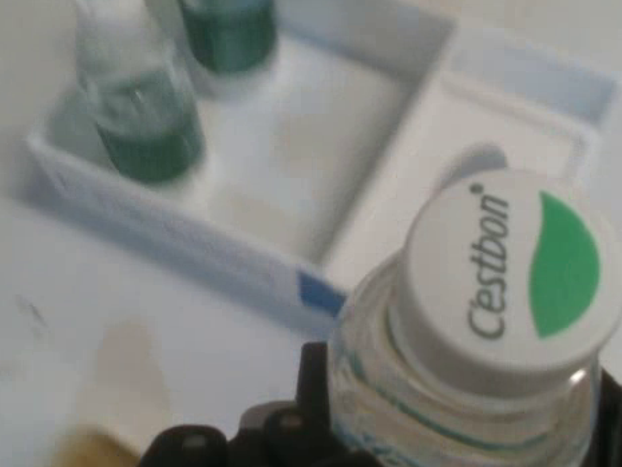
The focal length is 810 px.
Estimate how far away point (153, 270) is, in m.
0.526
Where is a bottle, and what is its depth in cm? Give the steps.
Pixel: (137, 88)
Edge pixels: (81, 90), (179, 57)
Size in the image = √((179 - 81)² + (90 - 57)²) = 103 px
True size ≈ 5.5 cm
Distance = focal length · true size / size in the image = 810 · 5.5 / 103 = 43.3 cm
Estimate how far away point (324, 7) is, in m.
0.562
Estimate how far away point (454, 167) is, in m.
0.478
